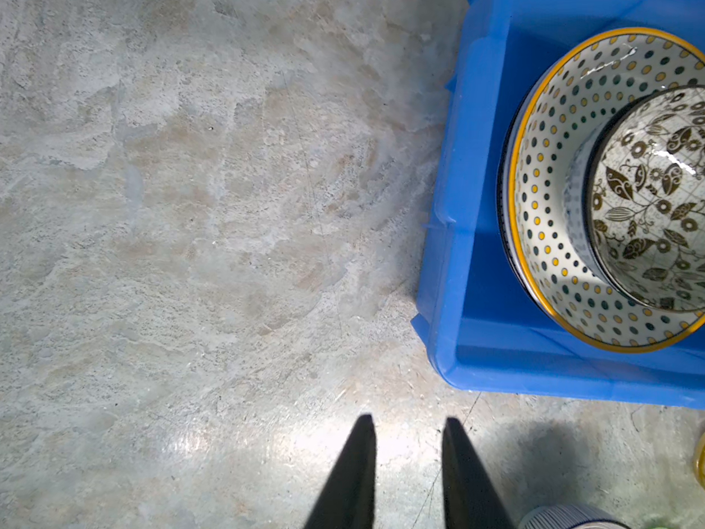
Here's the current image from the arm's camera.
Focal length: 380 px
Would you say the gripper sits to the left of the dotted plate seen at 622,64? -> Yes
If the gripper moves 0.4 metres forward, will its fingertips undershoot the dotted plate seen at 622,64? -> No
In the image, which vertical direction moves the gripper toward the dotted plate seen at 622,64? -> Up
